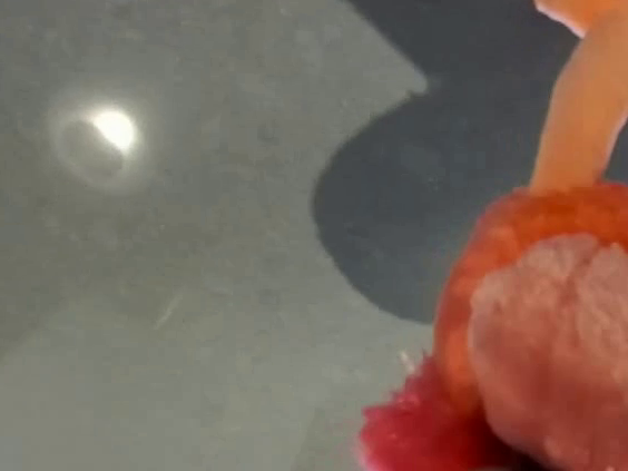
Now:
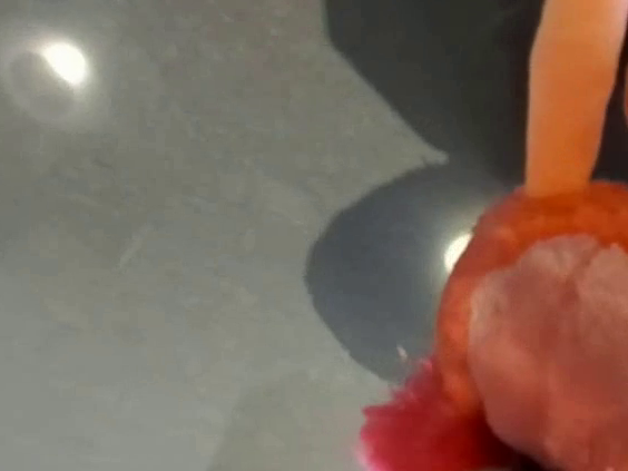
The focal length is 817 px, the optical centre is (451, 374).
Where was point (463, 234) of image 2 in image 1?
hidden
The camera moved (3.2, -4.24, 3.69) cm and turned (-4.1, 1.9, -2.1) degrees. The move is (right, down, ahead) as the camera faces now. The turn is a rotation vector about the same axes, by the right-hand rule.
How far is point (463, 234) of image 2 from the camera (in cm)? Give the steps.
Match in image 1: hidden, so can't triangulate
Depth ~ 23.2 cm
